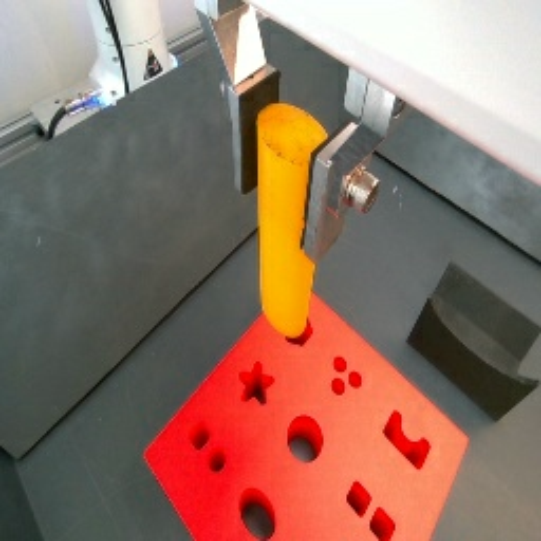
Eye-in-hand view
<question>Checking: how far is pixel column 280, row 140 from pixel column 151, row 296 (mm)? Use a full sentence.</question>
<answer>Measured in 3D, the distance from pixel column 280, row 140 to pixel column 151, row 296 is 339 mm.</answer>
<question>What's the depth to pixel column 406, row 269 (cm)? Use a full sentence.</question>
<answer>Pixel column 406, row 269 has a depth from the camera of 49.2 cm.</answer>
